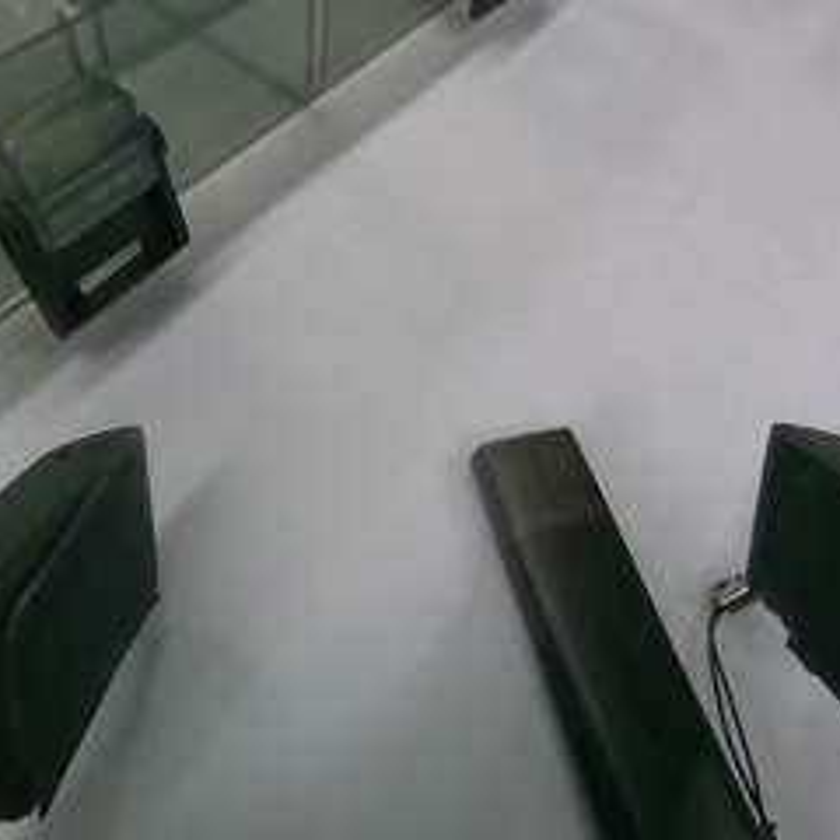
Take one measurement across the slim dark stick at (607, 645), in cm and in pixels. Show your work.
True span ≈ 1.7 cm
Edge pixels: (542, 676), (660, 622)
Span in pixels = √((660 - 542)² + (676 - 622)²) = 130 px
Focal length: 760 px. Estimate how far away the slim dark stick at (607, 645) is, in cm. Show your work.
Depth = focal length × true span / span in pixels = 760 × 1.7 / 130 = 9.9 cm
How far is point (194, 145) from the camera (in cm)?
13.3
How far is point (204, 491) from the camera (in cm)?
11.4
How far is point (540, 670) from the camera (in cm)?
10.6
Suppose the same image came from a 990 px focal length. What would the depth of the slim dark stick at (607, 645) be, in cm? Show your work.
Depth = focal length × true span / span in pixels = 990 × 1.7 / 130 = 12.9 cm
